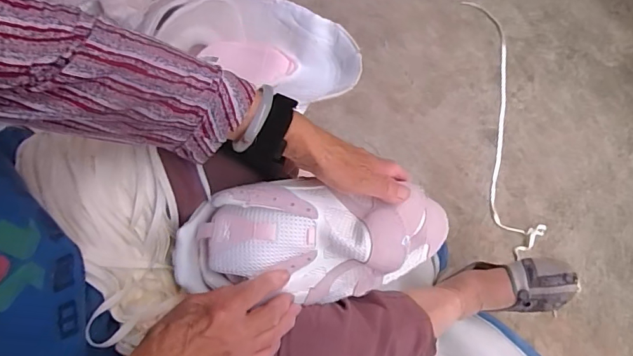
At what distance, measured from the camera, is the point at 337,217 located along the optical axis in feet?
1.48

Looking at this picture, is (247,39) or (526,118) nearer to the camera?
(247,39)

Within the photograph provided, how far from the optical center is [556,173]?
0.93m

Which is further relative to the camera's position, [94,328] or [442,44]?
[442,44]

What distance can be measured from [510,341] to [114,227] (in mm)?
698

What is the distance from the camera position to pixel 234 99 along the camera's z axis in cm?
37.8

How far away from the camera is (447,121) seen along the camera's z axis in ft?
3.13

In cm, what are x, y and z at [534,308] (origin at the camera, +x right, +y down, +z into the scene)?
(34.2, 20.4, 70.5)

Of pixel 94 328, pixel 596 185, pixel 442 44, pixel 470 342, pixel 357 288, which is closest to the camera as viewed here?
pixel 94 328

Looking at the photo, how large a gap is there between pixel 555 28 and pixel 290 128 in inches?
35.78

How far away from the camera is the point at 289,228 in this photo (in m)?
0.44

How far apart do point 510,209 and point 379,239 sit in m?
0.55

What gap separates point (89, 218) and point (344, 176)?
25.9cm

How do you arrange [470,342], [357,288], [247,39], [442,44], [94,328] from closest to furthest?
1. [94,328]
2. [357,288]
3. [247,39]
4. [470,342]
5. [442,44]

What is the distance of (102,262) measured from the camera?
457 mm

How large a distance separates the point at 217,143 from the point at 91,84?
11.3 cm

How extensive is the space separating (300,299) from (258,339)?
76 millimetres

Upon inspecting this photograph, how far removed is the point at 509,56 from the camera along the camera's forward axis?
1.03 metres

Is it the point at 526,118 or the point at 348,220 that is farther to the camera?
the point at 526,118

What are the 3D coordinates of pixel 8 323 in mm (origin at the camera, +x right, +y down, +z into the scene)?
(-216, 102, 315)

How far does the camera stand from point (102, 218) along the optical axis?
0.45 meters

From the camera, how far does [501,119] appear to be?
94.3 cm

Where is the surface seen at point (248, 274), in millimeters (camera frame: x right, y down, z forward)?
(-67, 95, 443)
